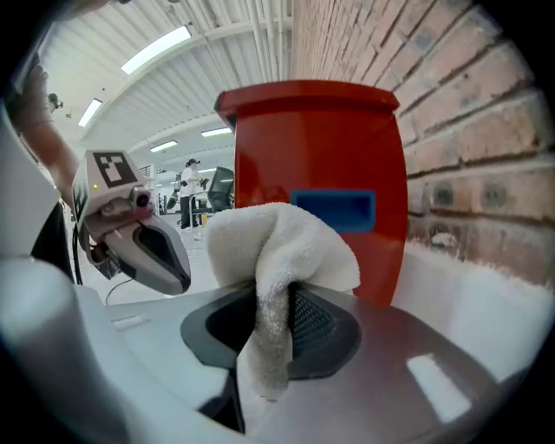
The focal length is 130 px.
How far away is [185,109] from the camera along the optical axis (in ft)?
7.34

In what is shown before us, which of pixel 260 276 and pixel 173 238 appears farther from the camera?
pixel 173 238

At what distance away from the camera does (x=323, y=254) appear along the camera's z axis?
0.317ft

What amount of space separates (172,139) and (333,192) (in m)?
4.94

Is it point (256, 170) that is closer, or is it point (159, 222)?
point (256, 170)

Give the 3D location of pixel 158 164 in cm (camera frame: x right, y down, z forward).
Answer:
(-471.6, -219.2, 397.4)

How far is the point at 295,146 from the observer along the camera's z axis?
108 mm

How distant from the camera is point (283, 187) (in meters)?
0.12

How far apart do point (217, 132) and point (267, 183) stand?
3937 millimetres

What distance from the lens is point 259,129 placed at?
108 mm

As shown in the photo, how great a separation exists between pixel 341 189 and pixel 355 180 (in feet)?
0.06

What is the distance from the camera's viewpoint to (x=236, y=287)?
0.09 meters

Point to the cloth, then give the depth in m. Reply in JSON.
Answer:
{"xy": [277, 261], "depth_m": 0.093}

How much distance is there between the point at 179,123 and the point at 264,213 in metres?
4.52

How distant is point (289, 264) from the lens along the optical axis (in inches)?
3.61

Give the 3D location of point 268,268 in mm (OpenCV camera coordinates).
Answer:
(-6, 36, 93)

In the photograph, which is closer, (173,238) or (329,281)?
(329,281)

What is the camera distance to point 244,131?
4.31 inches
